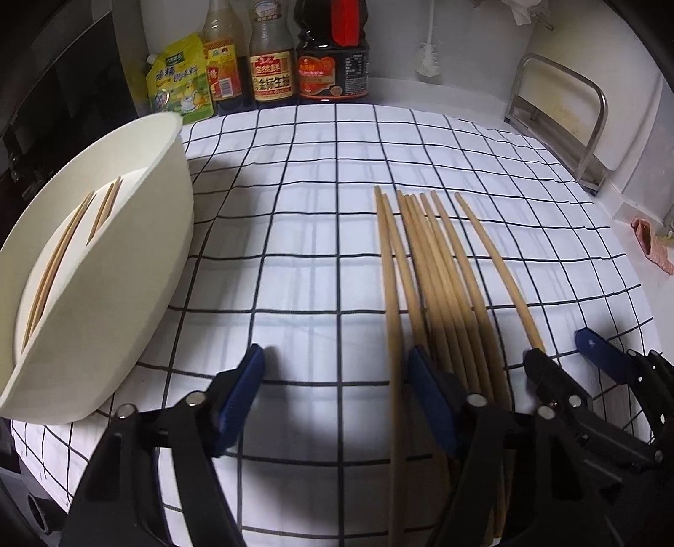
Pixel (318, 104) and pixel (298, 180): which is further from the camera? Use a full sentence.

Of pixel (318, 104) and pixel (298, 180), the camera is farther from pixel (318, 104).

So how far away from us is pixel (439, 113) in this picture? Use a full sentence.

As far as I can tell, pixel (439, 113) is 33.2 cm from the camera.

Estimate the camera's range to pixel (250, 442). Use a full sentence.

From the viewpoint of this photo, pixel (250, 442) is 9.9 cm away.

Depth to pixel (260, 277), please. Use a full sentence.

Pixel (260, 277) lies at roughly 14.9 cm from the camera.

